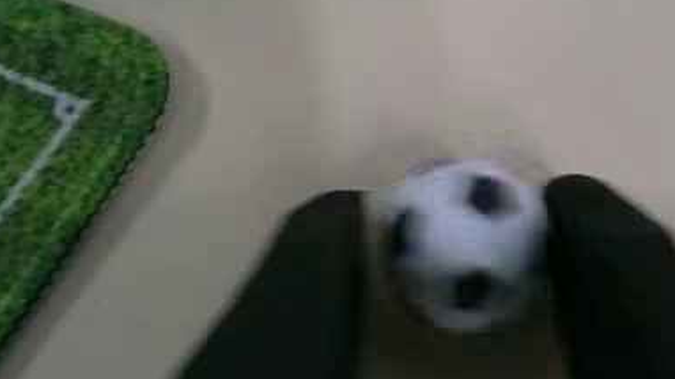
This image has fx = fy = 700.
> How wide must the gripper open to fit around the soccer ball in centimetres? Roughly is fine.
It's about 2 cm across.
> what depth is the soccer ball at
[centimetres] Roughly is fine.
About 8 cm from the camera.
